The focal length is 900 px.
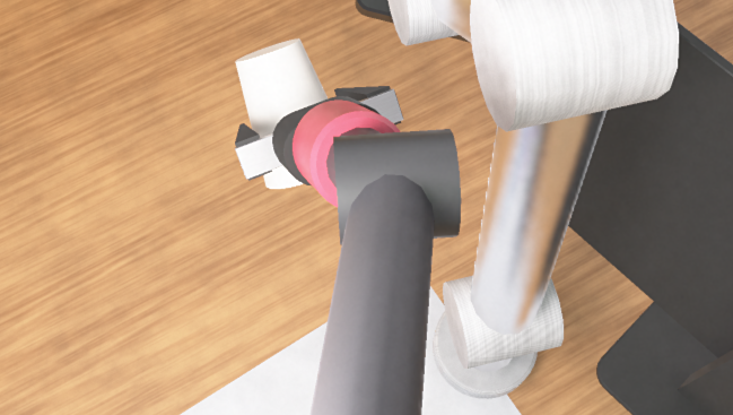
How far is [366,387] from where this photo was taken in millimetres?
316

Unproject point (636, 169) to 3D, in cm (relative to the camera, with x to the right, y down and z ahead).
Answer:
(24.0, -3.4, 80.6)

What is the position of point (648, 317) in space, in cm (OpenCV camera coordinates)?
(32.4, 12.6, 103.7)

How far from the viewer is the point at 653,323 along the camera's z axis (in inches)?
40.71

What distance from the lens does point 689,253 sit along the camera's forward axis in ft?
2.748

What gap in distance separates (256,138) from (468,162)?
1.785 ft

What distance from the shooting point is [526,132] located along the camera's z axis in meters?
0.573

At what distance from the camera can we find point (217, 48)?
117.9 cm

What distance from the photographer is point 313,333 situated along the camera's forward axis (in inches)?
40.83

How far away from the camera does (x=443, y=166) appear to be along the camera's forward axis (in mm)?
416

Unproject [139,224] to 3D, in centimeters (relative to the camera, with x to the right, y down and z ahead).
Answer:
(-27.4, 2.0, 108.8)

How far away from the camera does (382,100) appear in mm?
623

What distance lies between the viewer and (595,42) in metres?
0.496

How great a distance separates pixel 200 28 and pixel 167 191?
234 mm
